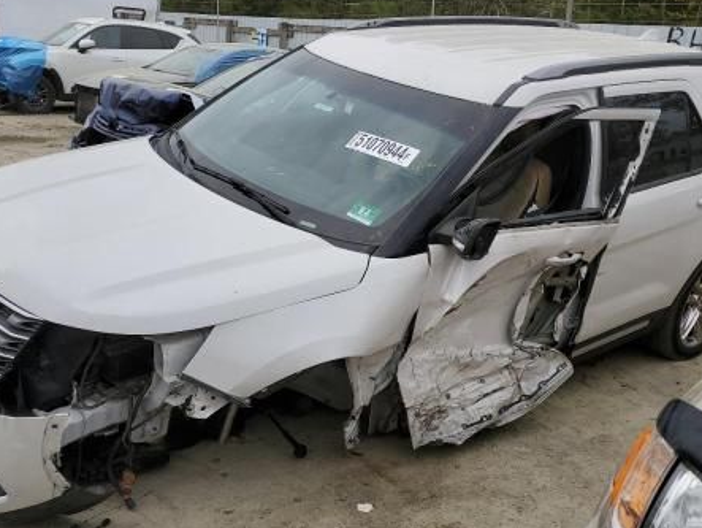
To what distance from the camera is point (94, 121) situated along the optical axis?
6880mm

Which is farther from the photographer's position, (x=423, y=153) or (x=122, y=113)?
(x=122, y=113)

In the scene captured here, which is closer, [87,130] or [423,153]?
[423,153]

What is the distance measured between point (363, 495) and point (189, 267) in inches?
47.2

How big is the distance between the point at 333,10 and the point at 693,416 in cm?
3312

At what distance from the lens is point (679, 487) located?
150 centimetres

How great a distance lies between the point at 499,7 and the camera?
2439 cm

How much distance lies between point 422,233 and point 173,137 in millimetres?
1525

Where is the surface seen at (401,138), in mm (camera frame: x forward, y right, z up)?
(3308, 206, 511)

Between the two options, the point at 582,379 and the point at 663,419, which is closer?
the point at 663,419

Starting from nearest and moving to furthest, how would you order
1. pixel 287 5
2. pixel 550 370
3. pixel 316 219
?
pixel 316 219 < pixel 550 370 < pixel 287 5

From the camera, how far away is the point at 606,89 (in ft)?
11.8

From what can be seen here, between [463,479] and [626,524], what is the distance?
181 centimetres

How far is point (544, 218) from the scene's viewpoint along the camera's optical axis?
3.32 m

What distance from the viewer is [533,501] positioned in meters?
3.29

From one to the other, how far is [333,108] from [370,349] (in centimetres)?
128

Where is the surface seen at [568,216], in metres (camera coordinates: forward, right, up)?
(3.42, 0.91, 0.20)

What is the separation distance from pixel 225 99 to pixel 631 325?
2384 mm

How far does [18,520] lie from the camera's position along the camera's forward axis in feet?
8.37

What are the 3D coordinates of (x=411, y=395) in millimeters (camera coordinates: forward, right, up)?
(3159, 236, -517)

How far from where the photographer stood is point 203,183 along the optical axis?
3308 mm

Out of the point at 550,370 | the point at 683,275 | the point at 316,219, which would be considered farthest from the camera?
the point at 683,275

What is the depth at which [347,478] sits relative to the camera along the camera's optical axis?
3.26m
